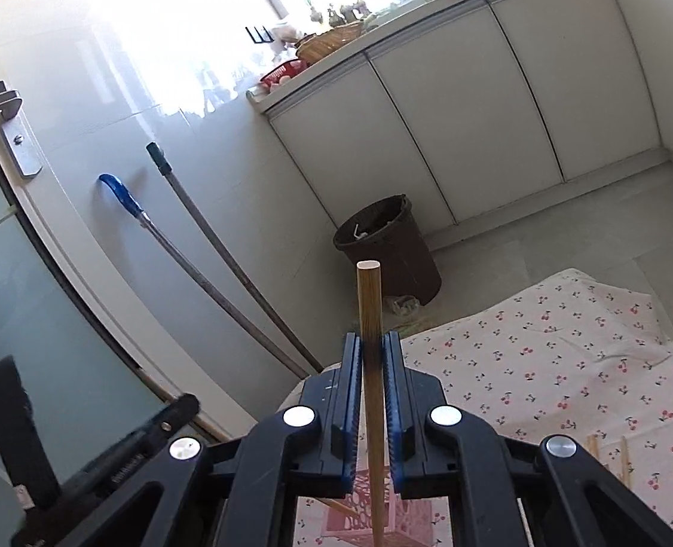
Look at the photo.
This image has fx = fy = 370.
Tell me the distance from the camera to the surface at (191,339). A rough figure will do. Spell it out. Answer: Sixty-nine centimetres.
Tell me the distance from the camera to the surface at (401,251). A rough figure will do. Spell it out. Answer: One hundred two centimetres.
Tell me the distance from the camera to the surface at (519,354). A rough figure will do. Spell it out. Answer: Forty-four centimetres.
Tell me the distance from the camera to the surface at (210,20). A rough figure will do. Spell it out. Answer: One hundred three centimetres.
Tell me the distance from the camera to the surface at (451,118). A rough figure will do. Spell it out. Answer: One hundred centimetres.
